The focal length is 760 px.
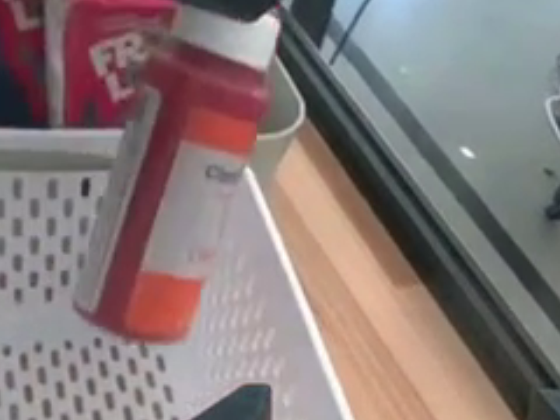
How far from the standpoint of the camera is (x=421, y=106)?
2124 millimetres

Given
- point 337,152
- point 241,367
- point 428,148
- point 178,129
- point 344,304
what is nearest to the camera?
point 178,129

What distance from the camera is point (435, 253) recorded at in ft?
1.213

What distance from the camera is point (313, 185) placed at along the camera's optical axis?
16.01 inches

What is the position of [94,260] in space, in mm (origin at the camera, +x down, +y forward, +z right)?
(14, 215, -51)

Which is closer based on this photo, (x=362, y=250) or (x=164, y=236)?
(x=164, y=236)

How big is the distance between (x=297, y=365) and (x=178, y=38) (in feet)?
0.328

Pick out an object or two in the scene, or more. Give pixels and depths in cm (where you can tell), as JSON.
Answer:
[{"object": "white mesh basket", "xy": [302, 397]}, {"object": "red bottle", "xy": [169, 173], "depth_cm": 20.5}]

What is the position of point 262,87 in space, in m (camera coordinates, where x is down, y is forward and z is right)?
(-0.033, 0.213, -0.004)

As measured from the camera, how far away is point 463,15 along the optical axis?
8.559 feet

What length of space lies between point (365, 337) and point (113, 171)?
16.6 cm

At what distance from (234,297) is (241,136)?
0.274 ft

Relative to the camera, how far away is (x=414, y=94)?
84.98 inches

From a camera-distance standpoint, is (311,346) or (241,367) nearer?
(311,346)

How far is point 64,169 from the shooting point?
0.854 feet

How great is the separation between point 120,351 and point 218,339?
0.134ft

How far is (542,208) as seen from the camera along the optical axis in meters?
1.921

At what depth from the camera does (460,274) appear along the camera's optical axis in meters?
0.361
